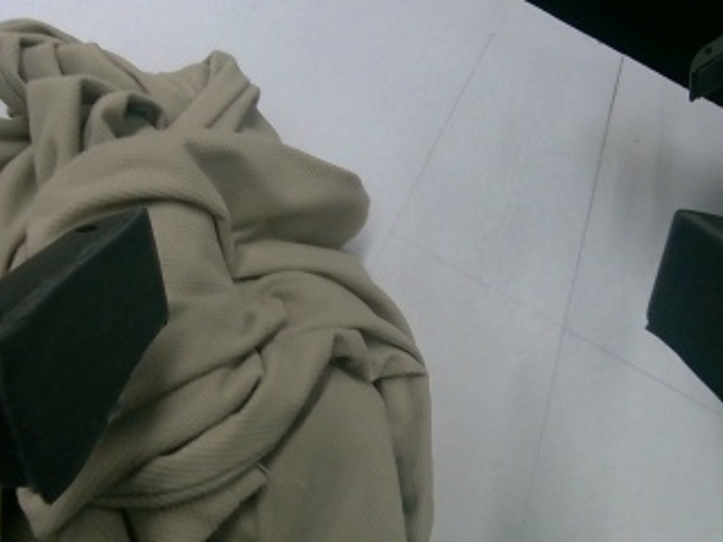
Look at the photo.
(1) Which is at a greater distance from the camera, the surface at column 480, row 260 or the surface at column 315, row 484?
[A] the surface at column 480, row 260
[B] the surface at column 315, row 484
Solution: [A] the surface at column 480, row 260
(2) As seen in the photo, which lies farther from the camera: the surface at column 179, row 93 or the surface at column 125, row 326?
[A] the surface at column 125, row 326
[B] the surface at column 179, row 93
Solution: [B] the surface at column 179, row 93
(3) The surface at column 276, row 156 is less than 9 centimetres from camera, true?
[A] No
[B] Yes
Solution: [A] No
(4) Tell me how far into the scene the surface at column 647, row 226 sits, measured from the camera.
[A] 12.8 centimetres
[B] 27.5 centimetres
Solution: [B] 27.5 centimetres
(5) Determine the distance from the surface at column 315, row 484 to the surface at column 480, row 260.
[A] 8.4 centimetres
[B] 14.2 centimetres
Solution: [B] 14.2 centimetres
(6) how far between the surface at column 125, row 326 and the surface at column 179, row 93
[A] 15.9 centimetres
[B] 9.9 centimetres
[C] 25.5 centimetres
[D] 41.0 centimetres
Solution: [B] 9.9 centimetres
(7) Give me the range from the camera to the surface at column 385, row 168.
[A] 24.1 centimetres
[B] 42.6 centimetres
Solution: [A] 24.1 centimetres
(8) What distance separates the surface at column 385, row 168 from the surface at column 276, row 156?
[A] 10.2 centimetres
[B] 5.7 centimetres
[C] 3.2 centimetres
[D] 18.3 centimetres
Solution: [A] 10.2 centimetres
